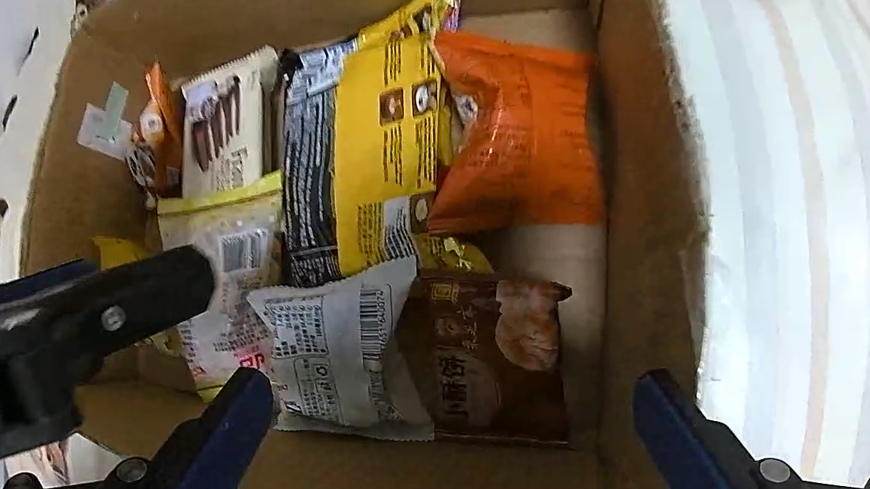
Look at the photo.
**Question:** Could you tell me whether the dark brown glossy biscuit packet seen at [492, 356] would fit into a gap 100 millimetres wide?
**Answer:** Yep.

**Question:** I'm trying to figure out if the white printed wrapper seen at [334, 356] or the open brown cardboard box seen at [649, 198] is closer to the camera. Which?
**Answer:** open brown cardboard box

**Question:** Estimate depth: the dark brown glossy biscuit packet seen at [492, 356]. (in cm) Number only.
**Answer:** 21.0

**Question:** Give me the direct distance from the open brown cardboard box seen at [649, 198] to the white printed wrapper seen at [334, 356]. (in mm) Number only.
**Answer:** 156

